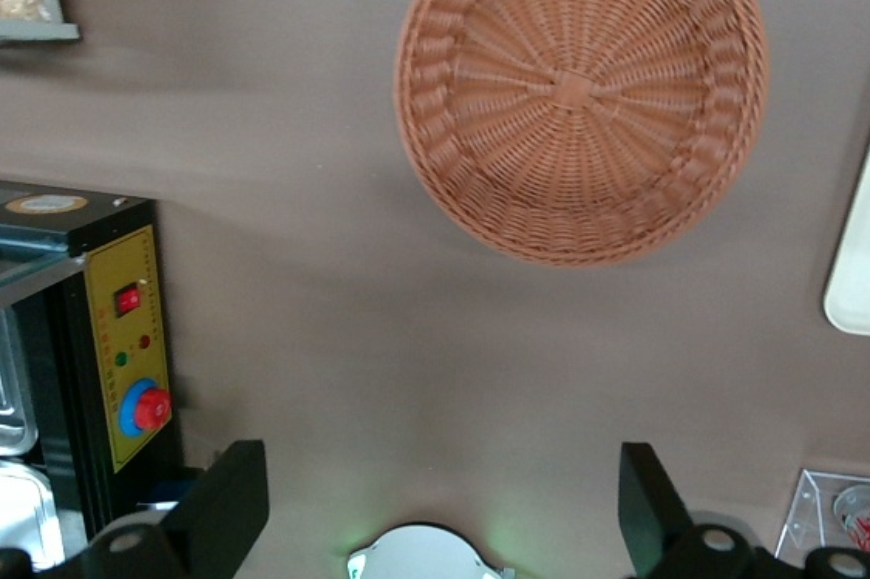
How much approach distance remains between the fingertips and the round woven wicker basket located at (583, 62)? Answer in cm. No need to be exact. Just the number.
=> 37
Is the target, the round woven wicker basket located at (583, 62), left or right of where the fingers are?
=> right
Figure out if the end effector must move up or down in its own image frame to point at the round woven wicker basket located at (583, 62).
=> up
